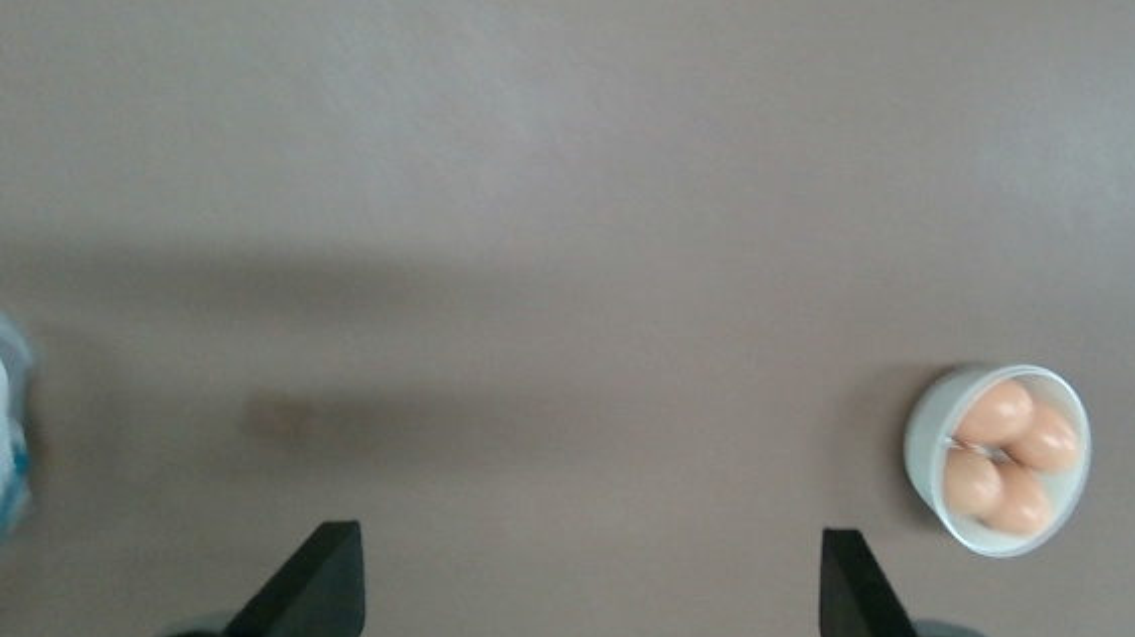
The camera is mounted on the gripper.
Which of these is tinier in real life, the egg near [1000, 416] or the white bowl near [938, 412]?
egg
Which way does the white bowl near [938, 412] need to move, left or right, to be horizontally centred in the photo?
left
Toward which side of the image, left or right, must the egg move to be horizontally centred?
left
